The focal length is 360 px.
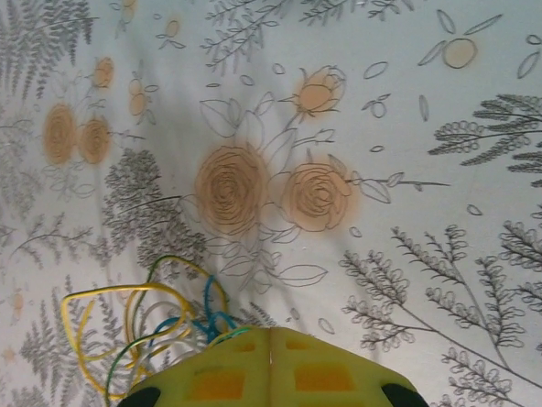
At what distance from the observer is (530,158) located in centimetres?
10.1

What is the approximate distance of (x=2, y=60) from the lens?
27.6 cm

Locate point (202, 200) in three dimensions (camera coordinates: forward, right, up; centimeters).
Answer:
(16.5, -3.2, 0.1)

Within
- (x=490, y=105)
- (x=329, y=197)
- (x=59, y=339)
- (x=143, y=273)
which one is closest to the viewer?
(x=490, y=105)

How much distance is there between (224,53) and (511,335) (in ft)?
0.490

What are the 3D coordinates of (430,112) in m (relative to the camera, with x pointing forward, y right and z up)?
(0.115, 0.051, 0.029)

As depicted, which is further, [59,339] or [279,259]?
[59,339]

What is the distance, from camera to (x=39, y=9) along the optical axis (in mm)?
246

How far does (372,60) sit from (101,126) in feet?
0.516

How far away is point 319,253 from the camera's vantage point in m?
0.134

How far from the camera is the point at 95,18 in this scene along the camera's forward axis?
211 mm

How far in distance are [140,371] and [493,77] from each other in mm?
200

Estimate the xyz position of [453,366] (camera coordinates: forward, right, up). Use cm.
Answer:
(11.0, 5.7, -5.0)

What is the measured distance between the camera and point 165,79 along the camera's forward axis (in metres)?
0.179

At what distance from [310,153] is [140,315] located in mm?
125

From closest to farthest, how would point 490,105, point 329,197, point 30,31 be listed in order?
1. point 490,105
2. point 329,197
3. point 30,31

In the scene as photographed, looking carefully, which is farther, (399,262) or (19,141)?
(19,141)

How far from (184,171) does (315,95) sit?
7.3 cm

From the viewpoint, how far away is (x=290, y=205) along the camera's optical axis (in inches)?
5.55

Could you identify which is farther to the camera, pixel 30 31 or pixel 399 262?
pixel 30 31

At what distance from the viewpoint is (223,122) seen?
0.522ft

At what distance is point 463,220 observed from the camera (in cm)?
11.0

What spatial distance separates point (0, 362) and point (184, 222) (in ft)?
0.754
